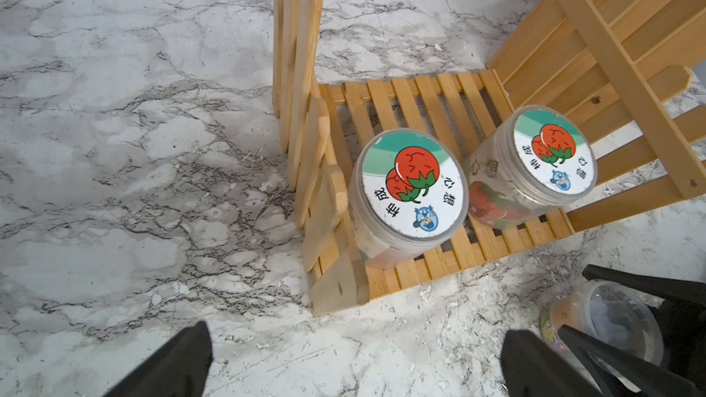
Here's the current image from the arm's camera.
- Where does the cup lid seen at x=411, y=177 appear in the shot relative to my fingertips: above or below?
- In the shot, the cup lid seen at x=411, y=177 is above the fingertips.
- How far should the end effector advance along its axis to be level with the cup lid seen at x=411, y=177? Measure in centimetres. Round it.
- 13 cm ahead.
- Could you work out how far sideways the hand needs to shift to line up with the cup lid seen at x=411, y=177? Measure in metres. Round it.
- From here, 0.04 m to the right.
